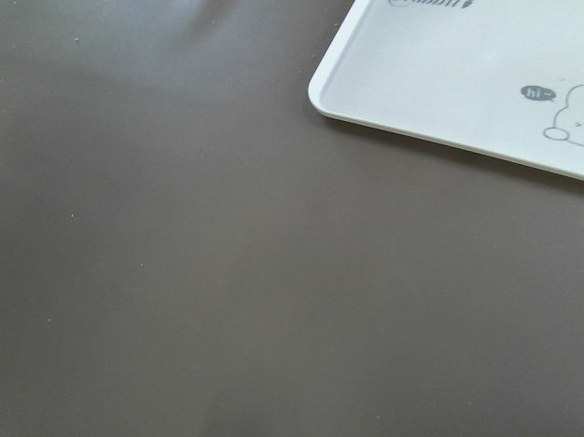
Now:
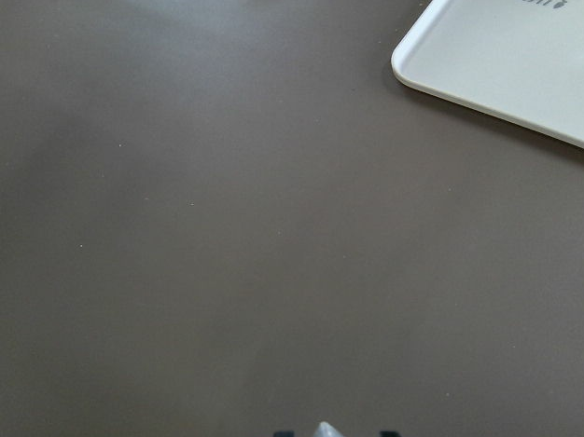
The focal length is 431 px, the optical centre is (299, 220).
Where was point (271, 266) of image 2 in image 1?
[217, 318]
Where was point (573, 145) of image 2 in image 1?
[486, 154]
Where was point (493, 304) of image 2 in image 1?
[418, 327]
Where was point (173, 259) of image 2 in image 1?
[129, 324]
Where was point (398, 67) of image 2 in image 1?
[317, 98]
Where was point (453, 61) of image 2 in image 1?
[369, 81]
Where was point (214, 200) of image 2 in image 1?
[160, 260]
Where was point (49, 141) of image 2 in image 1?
[8, 222]
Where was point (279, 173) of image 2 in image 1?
[216, 224]
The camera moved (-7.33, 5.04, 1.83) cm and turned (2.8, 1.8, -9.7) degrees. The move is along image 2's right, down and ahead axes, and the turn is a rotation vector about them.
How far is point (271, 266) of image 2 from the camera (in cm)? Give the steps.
Same point in image 1: (217, 318)
Lens distortion: small
Corrected for the turn = (217, 318) rotated by (-2.8, -1.8, 9.7) degrees = (184, 324)
Shift in x = 184 - 271 = -87 px
Pixels from centre = 184 - 299 = -115 px
Depth = (focal length * move right - pixels from centre * move ahead) / shift = (431 * (-7.33) - (-115) * 1.83) / (-87) = (-3159.23 - (-210.45)) / (-87) = -2948.78 / (-87) = 33.9 cm
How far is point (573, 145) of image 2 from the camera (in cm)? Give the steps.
Same point in image 1: (486, 154)
Lens distortion: small
Corrected for the turn = (486, 154) rotated by (-2.8, -1.8, 9.7) degrees = (476, 207)
Shift in x = 476 - 573 = -97 px
Pixels from centre = 476 - 299 = 177 px
Depth = (focal length * move right - pixels from centre * move ahead) / shift = (431 * (-7.33) - 177 * 1.83) / (-97) = (-3159.23 - 323.91) / (-97) = -3483.14 / (-97) = 35.9 cm
